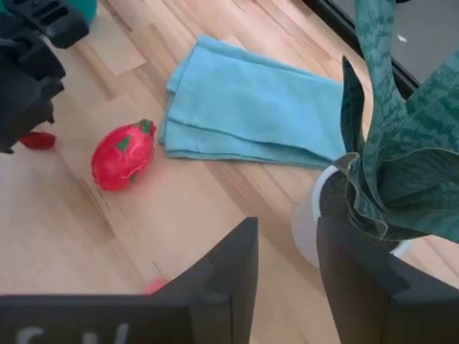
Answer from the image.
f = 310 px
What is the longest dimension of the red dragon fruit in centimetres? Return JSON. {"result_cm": 7.6}
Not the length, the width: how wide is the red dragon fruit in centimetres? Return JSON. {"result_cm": 4.7}
